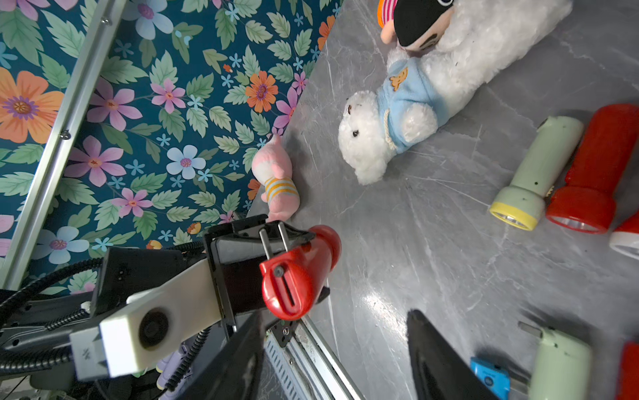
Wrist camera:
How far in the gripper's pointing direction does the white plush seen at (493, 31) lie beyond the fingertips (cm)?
22.3 centimetres
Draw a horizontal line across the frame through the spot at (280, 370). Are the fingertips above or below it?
above
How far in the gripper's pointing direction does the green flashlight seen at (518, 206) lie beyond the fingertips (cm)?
15.2 centimetres
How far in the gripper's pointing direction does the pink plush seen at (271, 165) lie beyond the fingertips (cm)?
40.8 centimetres
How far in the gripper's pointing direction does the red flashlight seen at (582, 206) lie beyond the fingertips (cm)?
12.7 centimetres
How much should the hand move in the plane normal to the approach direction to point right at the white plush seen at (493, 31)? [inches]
6.7 inches to the right, 5.0 inches up
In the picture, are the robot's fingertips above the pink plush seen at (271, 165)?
no
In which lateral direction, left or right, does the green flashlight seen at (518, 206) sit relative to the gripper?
right
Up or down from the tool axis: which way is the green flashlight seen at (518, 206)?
down
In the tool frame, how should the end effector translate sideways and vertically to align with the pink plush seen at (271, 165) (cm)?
13.3 centimetres to the left, 8.0 centimetres down
